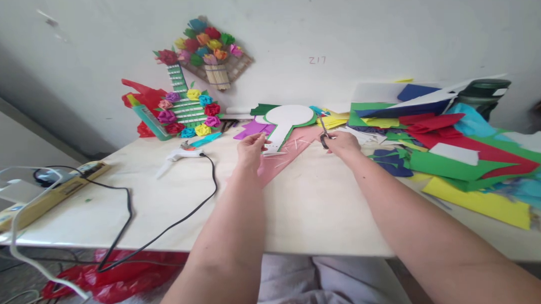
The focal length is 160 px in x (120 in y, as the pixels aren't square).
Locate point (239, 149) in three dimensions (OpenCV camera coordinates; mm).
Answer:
(-71, -9, 364)

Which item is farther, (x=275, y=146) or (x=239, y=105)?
(x=239, y=105)

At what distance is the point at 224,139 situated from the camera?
55.2 centimetres

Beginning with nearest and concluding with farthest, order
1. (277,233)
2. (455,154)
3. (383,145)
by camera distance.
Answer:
(277,233), (455,154), (383,145)

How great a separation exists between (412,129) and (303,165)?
30.8cm

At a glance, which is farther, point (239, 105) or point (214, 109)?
point (239, 105)

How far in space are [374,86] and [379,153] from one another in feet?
1.512

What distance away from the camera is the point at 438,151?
1.134ft

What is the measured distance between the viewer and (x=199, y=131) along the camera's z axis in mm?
614

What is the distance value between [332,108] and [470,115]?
418mm

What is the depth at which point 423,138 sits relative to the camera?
37.8 cm

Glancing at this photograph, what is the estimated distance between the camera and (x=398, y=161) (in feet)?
1.142

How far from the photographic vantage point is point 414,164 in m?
0.329

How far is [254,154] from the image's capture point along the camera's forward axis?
1.126 ft

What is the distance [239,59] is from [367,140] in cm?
61.2

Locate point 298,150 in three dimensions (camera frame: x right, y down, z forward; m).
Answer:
(0.079, -0.008, 0.444)

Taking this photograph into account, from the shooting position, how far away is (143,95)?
582 millimetres

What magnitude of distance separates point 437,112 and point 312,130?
0.358 metres

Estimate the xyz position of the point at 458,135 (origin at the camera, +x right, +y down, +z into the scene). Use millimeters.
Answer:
(454, -54, 353)

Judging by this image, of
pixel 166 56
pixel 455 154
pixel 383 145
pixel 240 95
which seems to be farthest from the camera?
pixel 240 95

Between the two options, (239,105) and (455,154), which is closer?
(455,154)

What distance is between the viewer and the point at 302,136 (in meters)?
0.504

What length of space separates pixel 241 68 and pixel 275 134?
41.1 cm
